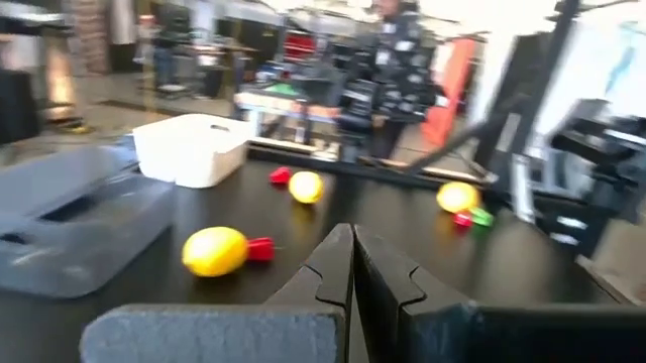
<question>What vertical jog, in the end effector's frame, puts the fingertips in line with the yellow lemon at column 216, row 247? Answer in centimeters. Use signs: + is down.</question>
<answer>11.6</answer>
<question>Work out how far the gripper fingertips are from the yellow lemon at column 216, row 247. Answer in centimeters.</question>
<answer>25.2</answer>
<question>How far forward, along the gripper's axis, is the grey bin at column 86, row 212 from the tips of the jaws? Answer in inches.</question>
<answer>11.2</answer>
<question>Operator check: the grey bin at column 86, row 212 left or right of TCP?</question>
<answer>left</answer>
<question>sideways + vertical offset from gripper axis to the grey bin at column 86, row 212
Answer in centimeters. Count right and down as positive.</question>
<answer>-32.1, 12.2</answer>
